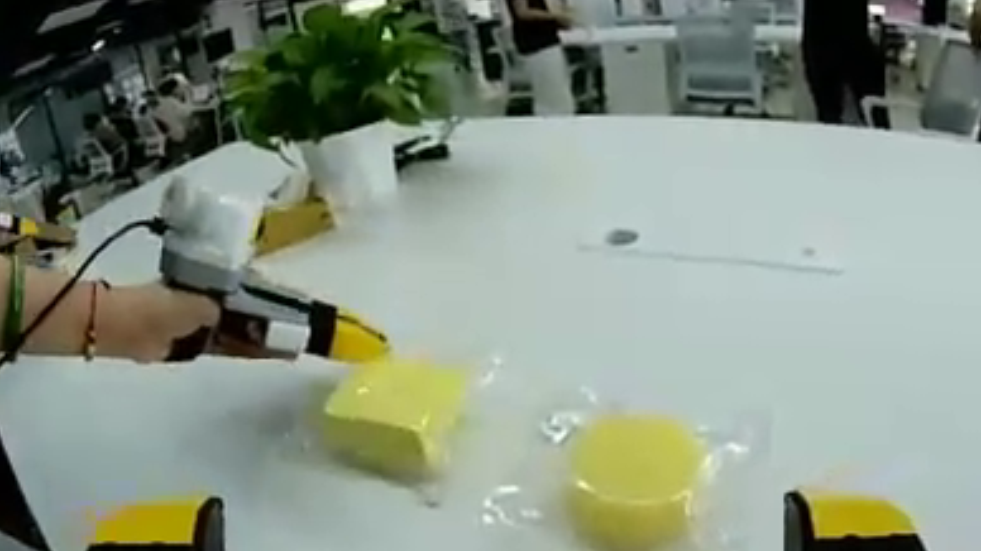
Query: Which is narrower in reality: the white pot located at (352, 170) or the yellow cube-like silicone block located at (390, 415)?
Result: the yellow cube-like silicone block
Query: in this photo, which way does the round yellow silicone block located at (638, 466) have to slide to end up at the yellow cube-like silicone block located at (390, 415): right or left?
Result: left
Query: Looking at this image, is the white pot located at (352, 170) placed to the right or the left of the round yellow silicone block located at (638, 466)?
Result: left
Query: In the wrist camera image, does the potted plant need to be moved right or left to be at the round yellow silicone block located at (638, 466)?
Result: right
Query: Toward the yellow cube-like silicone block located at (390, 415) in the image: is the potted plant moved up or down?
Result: down
